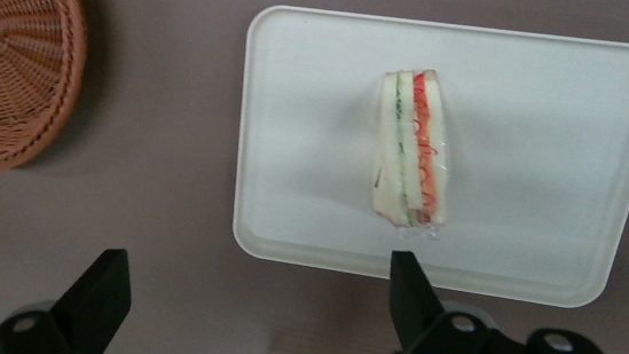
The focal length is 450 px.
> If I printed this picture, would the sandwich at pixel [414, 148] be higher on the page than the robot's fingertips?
yes
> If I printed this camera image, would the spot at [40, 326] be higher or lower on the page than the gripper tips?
lower
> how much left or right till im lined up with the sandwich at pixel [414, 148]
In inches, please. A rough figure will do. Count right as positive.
4
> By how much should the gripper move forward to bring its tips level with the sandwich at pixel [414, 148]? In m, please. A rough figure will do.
0.21
